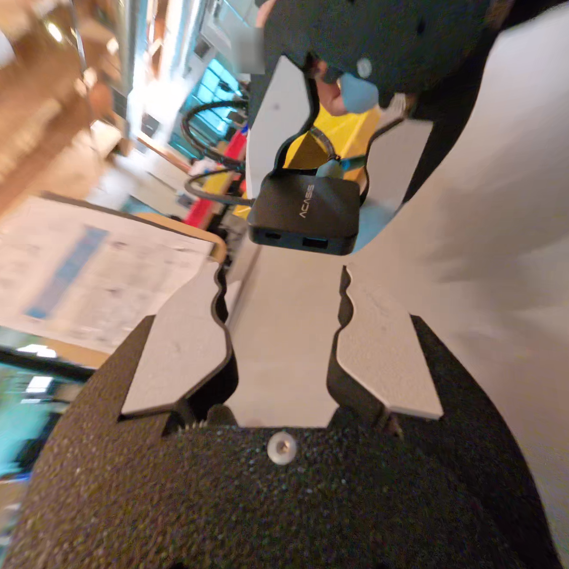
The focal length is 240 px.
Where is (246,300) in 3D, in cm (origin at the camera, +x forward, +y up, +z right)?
(54.2, -3.7, -8.6)

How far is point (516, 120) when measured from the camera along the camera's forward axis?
221 millimetres

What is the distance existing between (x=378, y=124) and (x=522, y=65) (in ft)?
0.553

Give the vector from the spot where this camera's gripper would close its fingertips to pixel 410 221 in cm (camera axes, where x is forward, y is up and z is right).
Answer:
(12.3, 5.9, 14.1)

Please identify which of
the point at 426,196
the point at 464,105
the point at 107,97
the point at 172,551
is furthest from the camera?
the point at 107,97

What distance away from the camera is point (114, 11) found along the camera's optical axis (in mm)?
3774

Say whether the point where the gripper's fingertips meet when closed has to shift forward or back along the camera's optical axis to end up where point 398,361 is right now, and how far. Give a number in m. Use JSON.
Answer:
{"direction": "back", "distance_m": 0.071}

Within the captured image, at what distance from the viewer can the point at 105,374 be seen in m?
0.068

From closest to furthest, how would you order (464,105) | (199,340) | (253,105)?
(199,340) → (464,105) → (253,105)

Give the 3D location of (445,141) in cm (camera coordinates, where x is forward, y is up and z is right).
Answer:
(11.9, 7.1, 8.0)

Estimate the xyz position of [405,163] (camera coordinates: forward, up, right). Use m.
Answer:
(0.130, 0.066, 0.066)

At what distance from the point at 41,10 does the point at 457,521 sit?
15.160ft

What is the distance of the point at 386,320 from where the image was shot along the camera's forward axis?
86 millimetres

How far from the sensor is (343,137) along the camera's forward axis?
0.456 metres

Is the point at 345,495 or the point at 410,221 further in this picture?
the point at 410,221

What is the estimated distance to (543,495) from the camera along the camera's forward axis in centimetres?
11.8

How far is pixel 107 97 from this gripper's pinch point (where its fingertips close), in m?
6.930

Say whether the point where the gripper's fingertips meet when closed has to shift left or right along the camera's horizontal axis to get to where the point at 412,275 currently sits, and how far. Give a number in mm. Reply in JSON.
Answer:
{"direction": "right", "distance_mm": 126}

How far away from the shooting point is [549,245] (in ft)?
0.526

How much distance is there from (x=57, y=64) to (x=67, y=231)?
5150mm

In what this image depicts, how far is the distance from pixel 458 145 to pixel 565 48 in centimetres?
9.8

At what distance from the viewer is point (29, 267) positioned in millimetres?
484

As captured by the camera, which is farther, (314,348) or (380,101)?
(314,348)

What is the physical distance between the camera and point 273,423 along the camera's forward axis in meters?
0.288

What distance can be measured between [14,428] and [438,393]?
20.494 ft

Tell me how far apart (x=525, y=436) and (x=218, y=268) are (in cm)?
18.8

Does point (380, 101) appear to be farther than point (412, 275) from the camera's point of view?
No
